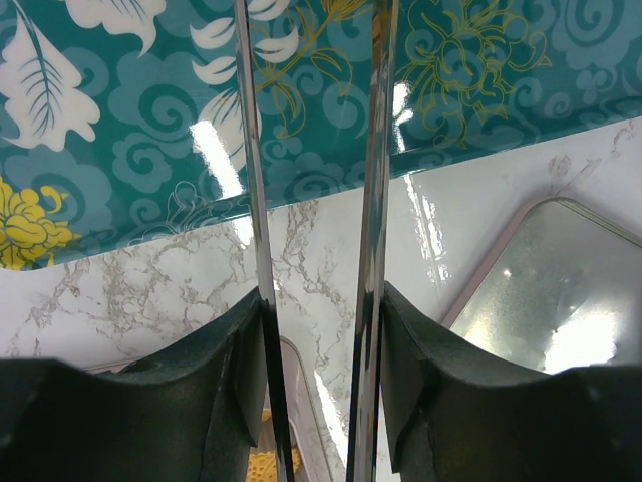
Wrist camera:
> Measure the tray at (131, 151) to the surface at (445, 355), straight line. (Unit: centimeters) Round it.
~18 cm
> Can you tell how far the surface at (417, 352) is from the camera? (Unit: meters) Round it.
~0.08 m
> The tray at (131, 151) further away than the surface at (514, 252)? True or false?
false
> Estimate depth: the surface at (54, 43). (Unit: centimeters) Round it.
~17 cm
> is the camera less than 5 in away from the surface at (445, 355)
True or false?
true
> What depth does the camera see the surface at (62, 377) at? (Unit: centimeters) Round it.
~4 cm
